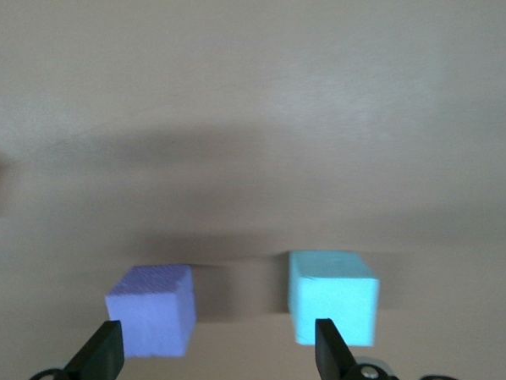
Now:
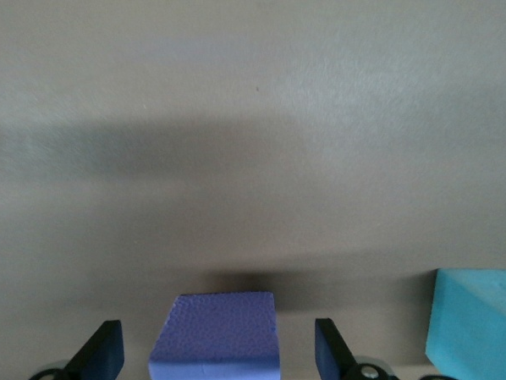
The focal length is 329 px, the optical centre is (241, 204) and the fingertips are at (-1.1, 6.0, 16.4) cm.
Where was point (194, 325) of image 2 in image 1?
[134, 279]
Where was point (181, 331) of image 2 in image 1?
[127, 281]
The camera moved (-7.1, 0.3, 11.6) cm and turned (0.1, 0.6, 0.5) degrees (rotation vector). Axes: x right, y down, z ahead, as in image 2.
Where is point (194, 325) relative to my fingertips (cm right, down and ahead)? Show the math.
Match in image 1: (134, 279)
Lens distortion: small
With the camera's turn undone = (134, 279) rotated by (-0.1, -0.6, -0.5) degrees = (131, 281)
Shift in x = 131 - 194 = -63 px
Pixels from centre = 131 - 241 = -110 px
Depth = (focal length * move right - pixels from centre * move ahead) / shift = (329 * (-7.1) - (-110) * 11.6) / (-63) = (-2335.9 - (-1276)) / (-63) = -1059.9 / (-63) = 16.8 cm
Right of the camera = (x - centre x) * depth / focal length = (194 - 241) * 16.8 / 329 = -2.4 cm
Down from the camera = (y - centre y) * depth / focal length = (325 - 204) * 16.8 / 329 = 6.2 cm
Offset = (right, down, depth) - fingertips = (-2.4, 6.2, 16.8) - (-1.1, 6.0, 16.4) = (-1.3, 0.2, 0.4) cm
Between the fingers? yes
